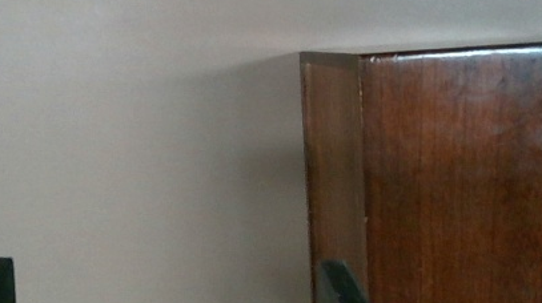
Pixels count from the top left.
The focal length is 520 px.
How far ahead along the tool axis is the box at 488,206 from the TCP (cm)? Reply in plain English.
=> The approach-axis offset between the TCP and the box at 488,206 is 18.6 centimetres.
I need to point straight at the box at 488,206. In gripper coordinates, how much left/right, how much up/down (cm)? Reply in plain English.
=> To center the box at 488,206 on the tool axis, the gripper moves 20.9 centimetres to the right and 3.3 centimetres down.
